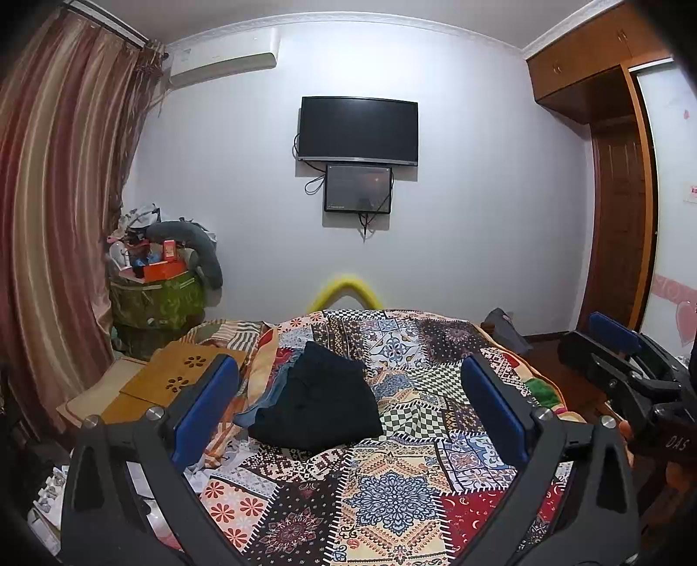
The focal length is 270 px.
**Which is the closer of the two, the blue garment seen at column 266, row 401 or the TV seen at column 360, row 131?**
the blue garment

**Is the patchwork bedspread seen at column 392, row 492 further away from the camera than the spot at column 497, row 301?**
no

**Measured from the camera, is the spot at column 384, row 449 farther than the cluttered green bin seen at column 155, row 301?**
no

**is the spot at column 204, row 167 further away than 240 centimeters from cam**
no

